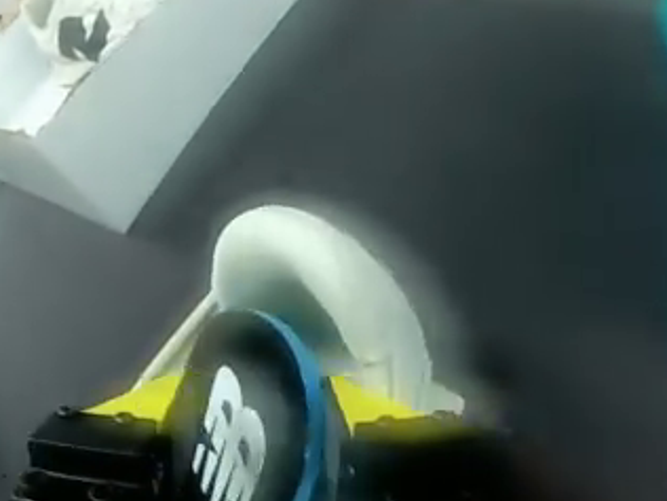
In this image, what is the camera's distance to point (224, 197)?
0.273 meters

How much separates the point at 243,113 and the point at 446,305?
0.203 m

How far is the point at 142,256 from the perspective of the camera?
26.7 cm

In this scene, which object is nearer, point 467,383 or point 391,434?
point 391,434

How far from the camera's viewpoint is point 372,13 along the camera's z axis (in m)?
0.329

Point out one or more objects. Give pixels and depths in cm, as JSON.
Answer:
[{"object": "insole", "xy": [237, 449], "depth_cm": 10.3}]

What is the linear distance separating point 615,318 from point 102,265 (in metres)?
0.304

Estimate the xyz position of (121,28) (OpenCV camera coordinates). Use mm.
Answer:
(-192, -205, 342)

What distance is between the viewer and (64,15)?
0.350m

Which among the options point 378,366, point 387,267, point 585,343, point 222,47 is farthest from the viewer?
point 222,47

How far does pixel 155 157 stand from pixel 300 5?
20.8 centimetres

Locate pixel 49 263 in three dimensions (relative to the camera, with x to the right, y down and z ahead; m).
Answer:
(-0.216, 0.014, 0.293)

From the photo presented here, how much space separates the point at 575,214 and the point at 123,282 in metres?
0.265

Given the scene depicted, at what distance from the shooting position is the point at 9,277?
300 millimetres

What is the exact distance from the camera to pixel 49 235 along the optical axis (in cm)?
31.1

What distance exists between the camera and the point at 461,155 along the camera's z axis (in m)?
0.238

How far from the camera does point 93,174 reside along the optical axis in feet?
0.804

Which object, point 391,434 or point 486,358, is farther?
point 486,358
